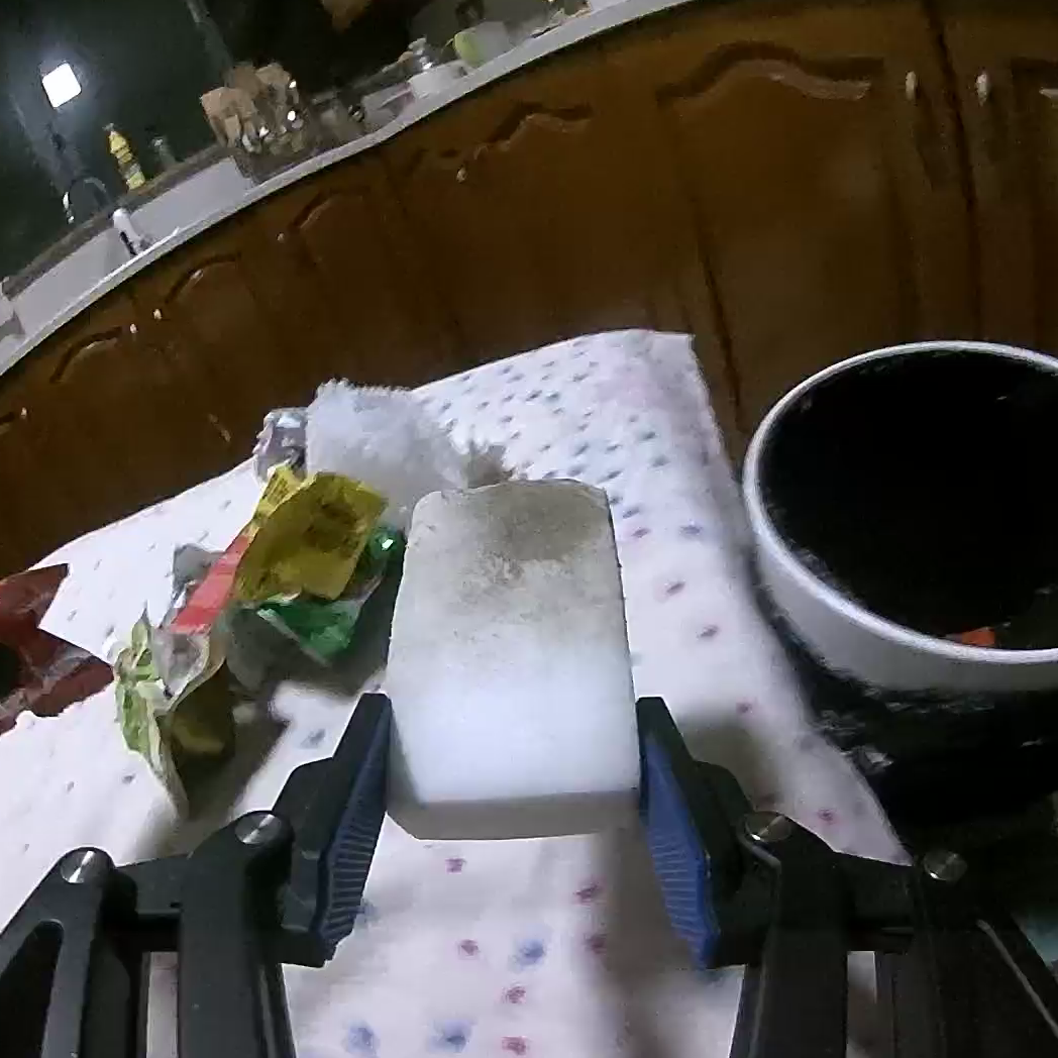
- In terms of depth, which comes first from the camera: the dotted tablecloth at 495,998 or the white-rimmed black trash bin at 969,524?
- The dotted tablecloth
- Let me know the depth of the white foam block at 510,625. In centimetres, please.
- 12.5 centimetres
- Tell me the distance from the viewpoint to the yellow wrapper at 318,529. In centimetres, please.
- 25.1 centimetres
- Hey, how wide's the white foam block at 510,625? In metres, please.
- 0.049 metres
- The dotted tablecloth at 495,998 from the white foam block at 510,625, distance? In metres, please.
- 0.117 metres
